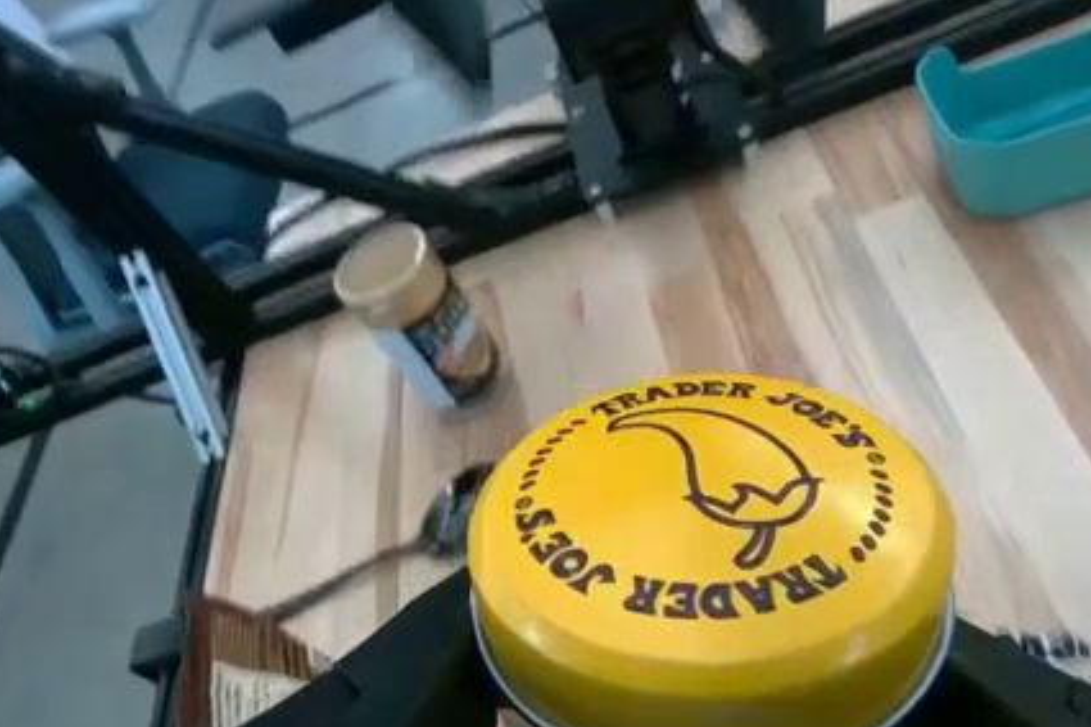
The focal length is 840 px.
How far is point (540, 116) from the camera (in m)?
0.689
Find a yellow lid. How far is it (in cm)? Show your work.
Pixel: (709, 540)
Edge pixels: (473, 574), (948, 574)
Apparent size = 948 - 473 = 475 px
Actual size: about 4.3 cm
Distance = focal length * actual size / apparent size = 840 * 4.3 / 475 = 7.6 cm
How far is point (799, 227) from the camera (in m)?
0.519
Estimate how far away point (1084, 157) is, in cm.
42.9
